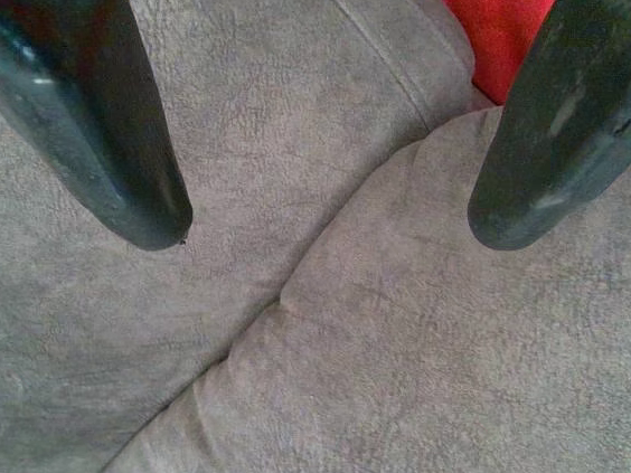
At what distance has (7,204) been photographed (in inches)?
8.50

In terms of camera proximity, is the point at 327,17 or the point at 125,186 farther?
the point at 327,17

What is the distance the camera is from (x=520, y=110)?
79 mm

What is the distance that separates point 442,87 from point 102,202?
7.80 inches

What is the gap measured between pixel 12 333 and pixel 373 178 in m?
0.240

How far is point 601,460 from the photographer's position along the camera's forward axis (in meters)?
0.142

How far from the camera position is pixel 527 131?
7.6 cm

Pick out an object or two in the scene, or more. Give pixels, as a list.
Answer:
- pillow [497,20]

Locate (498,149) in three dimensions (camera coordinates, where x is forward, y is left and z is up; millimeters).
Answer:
(88, -37, 18)

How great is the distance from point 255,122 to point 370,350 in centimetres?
11.6

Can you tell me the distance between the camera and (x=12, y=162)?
20.5 cm

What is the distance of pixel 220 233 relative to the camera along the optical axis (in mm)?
236

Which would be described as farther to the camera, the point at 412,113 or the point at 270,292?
the point at 270,292

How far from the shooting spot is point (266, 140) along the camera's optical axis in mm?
214

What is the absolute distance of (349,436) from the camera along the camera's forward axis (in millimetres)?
184

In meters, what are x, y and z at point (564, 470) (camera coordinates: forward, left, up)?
(0.146, -0.084, -0.079)

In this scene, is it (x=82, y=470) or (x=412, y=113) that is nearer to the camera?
(x=412, y=113)

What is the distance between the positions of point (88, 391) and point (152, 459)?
0.218 feet
